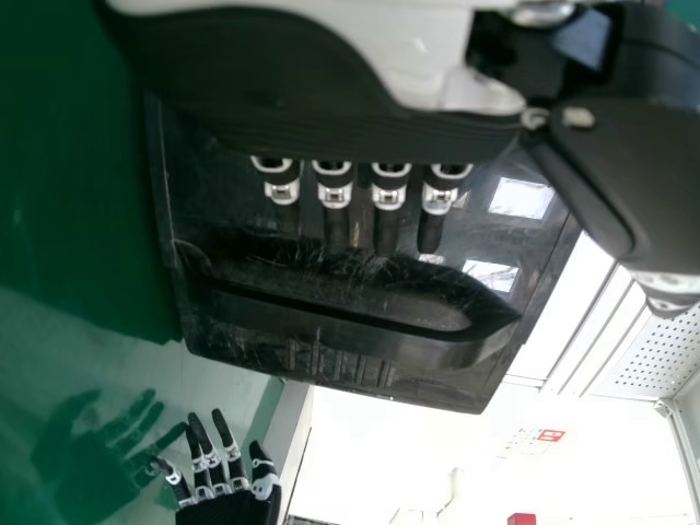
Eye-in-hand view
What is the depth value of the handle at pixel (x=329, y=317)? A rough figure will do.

The handle at pixel (x=329, y=317) sits 23 cm from the camera.

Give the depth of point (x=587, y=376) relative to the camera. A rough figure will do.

The camera's distance to point (x=587, y=376) comes out to 71 cm.

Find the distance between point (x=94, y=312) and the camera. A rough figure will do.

From the lens, point (x=94, y=312) is about 21 cm away.

